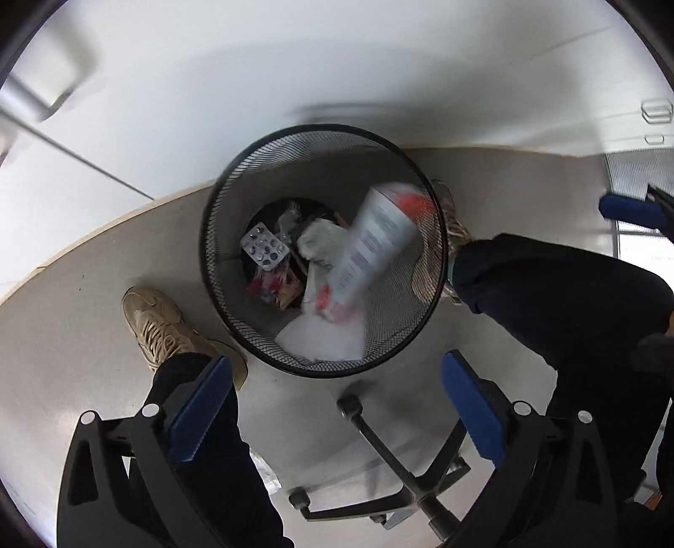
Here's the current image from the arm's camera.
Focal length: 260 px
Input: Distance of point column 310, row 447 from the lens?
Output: 21.9 in
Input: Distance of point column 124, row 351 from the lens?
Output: 15.8 in
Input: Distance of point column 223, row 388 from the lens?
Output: 4.0 in
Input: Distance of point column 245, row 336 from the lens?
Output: 9.4 in
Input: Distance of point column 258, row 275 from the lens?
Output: 16.2 in
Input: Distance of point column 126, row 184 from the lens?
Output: 9.2 in
